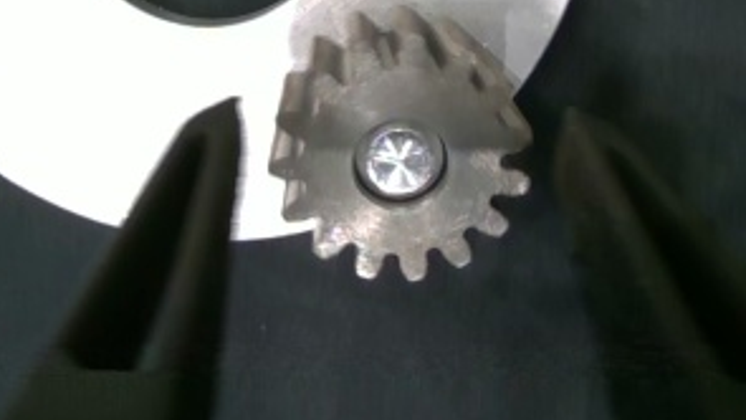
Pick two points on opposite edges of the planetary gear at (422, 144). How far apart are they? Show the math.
Actual span ~ 3.5 cm
Edge pixels: (277, 137), (517, 149)
Span in the image = sqrt((517 - 277)**2 + (149 - 137)**2) = 240 px
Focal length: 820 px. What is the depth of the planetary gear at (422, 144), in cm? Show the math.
Depth = focal length * actual span / span in the image = 820 * 3.5 / 240 = 12.0 cm
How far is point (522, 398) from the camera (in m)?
0.18
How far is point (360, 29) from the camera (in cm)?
14.1
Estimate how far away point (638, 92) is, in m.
0.16
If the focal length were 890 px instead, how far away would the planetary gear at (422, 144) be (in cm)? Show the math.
Depth = focal length * actual span / span in the image = 890 * 3.5 / 240 = 13.0 cm
